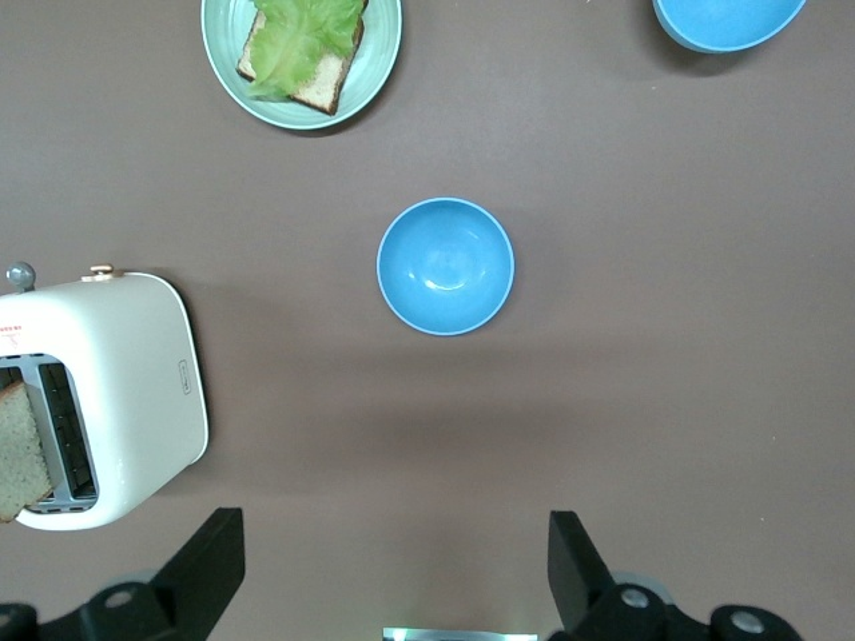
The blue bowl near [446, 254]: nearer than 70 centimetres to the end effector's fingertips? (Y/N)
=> Y
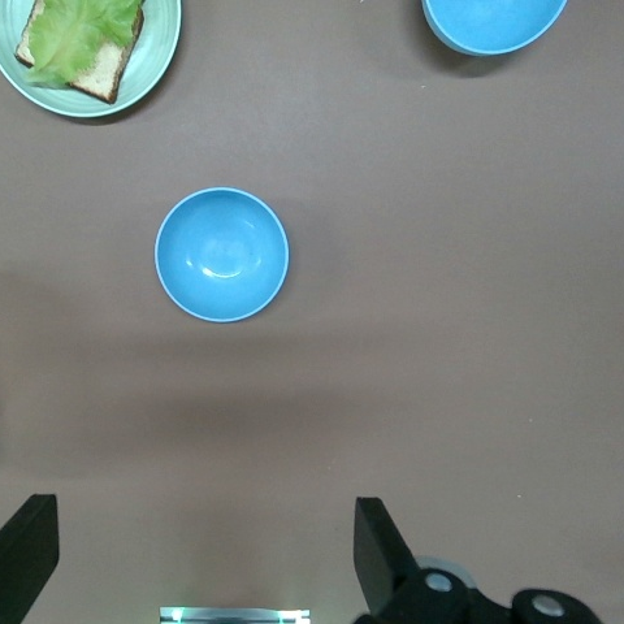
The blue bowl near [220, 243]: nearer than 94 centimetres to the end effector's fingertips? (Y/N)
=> Y
